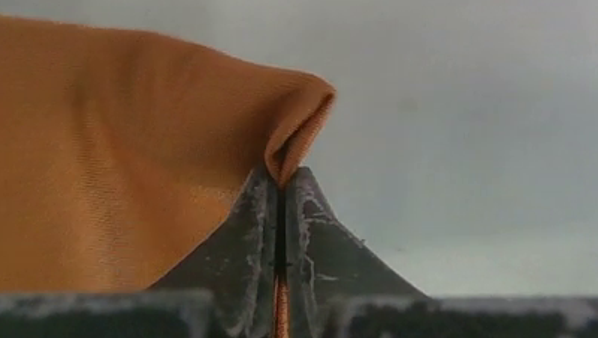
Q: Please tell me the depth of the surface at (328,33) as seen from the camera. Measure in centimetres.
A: Approximately 28.3 cm.
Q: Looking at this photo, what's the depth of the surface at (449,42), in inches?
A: 11.9 in, roughly.
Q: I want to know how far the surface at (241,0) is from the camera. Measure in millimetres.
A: Close to 266 mm.
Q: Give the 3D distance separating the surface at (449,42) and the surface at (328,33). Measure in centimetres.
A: About 6.2 cm.
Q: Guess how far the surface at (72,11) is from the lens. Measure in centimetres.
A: Approximately 24.8 cm.
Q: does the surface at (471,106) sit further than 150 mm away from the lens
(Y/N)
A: Y
